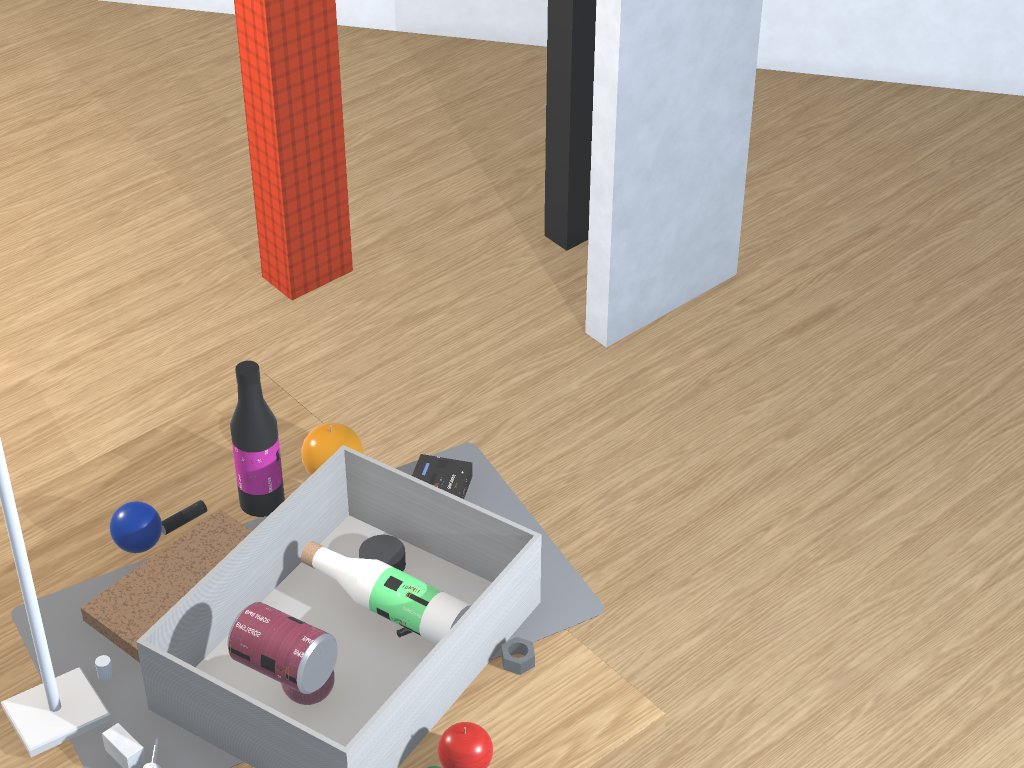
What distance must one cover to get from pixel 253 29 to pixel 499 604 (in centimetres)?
157.5

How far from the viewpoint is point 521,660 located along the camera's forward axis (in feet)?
7.713

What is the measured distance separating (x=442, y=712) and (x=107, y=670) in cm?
40.8

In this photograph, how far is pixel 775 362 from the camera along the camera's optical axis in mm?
3765

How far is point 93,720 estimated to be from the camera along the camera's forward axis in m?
2.287

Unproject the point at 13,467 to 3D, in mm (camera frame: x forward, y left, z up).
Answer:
(3535, 905, -152)

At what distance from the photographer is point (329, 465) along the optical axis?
2472 millimetres

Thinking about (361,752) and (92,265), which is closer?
(361,752)

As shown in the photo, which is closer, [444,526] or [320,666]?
[320,666]

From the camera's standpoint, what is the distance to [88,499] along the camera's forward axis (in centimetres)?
259.4

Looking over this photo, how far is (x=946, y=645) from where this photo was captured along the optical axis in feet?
10.534

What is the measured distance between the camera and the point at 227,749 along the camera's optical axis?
226.5 cm

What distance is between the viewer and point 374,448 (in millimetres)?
3575

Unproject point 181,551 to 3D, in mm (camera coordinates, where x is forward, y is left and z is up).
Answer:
(2484, 422, -214)

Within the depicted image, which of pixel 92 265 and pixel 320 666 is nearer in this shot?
pixel 320 666

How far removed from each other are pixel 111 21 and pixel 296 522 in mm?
2627

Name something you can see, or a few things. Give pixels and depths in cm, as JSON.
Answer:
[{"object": "cap", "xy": [104, 668], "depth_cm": 233.8}, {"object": "battery", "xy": [183, 517], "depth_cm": 254.6}]

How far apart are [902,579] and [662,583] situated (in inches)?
16.17
